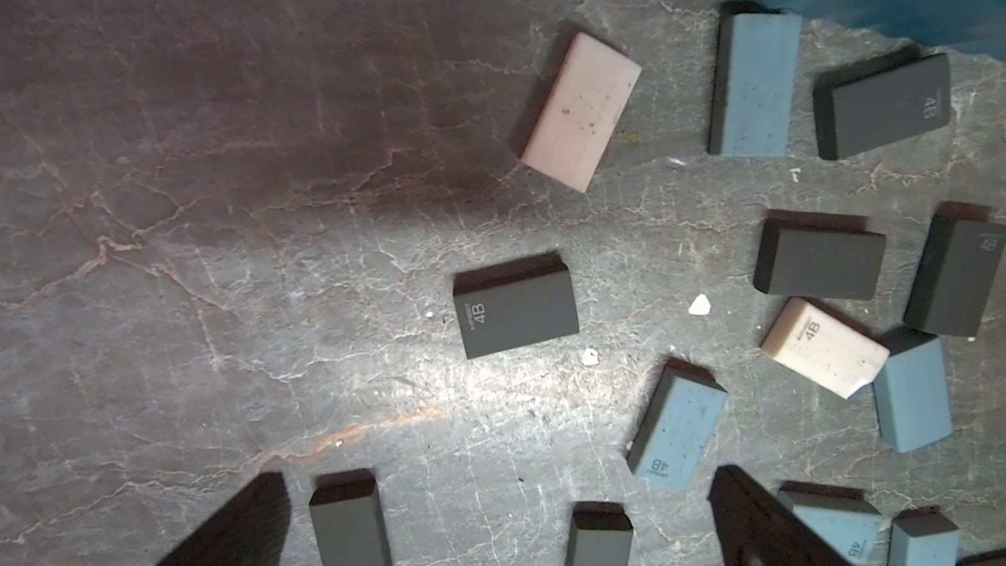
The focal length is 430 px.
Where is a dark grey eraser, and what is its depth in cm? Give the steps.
Position in the image: (346, 512)
Endpoints: (318, 547), (386, 533)
Size in pixels = sqrt((386 - 318)^2 + (547 - 533)^2) = 69 px
Actual size ≈ 2.7 cm
Depth = focal length * actual size / size in pixels = 430 * 2.7 / 69 = 16.8 cm
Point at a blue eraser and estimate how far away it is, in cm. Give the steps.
Position in the image: (909, 386)
Endpoints: (902, 328), (918, 447)
Size in pixels = sqrt((918 - 902)^2 + (447 - 328)^2) = 120 px
Actual size ≈ 4.9 cm
Depth = focal length * actual size / size in pixels = 430 * 4.9 / 120 = 17.6 cm
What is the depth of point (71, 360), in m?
0.160
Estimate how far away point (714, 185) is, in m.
0.166
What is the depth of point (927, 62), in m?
0.153
